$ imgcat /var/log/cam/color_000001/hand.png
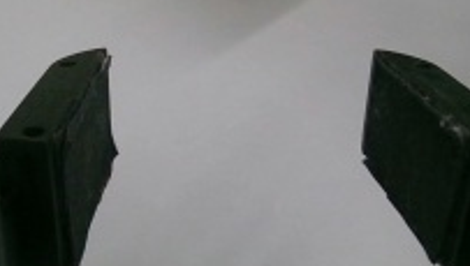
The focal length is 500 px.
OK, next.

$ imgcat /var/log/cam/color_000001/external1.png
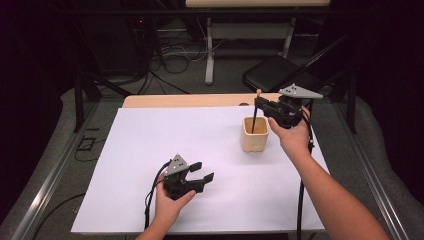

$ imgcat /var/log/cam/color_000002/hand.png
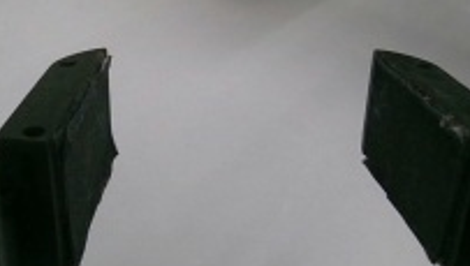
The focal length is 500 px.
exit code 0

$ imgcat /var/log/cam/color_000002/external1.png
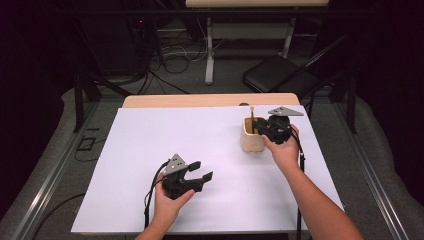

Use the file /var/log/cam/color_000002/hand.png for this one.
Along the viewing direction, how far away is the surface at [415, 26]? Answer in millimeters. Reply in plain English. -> The surface at [415, 26] is at a depth of 319mm.
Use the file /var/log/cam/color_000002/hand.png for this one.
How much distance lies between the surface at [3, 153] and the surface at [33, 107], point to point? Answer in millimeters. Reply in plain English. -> Taking depth into account, the surface at [3, 153] and the surface at [33, 107] are 11mm apart.
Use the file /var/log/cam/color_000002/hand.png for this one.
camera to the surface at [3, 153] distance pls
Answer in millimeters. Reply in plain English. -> The distance between the lens and the surface at [3, 153] is 72mm.
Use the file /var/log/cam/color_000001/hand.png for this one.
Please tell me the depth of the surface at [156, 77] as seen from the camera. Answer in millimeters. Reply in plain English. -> The depth at the surface at [156, 77] is 227mm.
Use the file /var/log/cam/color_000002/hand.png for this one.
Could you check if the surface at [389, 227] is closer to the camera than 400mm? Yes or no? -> Yes.
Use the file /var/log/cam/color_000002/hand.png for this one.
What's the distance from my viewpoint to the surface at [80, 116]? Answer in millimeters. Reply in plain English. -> Judging by eye, the surface at [80, 116] is 83mm from the camera.
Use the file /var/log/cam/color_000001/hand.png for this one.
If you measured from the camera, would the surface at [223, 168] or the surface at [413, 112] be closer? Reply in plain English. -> Of the two, the surface at [223, 168] and the surface at [413, 112], the one nearest the camera is the surface at [413, 112].
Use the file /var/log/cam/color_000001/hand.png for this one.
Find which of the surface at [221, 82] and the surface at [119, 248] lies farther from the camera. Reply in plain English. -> Ranking the surface at [221, 82] and the surface at [119, 248] by depth, the farther comes out as the surface at [221, 82].
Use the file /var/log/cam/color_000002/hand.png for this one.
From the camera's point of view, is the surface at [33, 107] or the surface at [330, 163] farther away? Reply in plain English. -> Of the surface at [330, 163] and the surface at [33, 107], the one with the larger depth is the surface at [330, 163].
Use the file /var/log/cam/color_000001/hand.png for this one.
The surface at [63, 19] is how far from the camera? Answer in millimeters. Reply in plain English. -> The surface at [63, 19] is at a depth of 235mm.
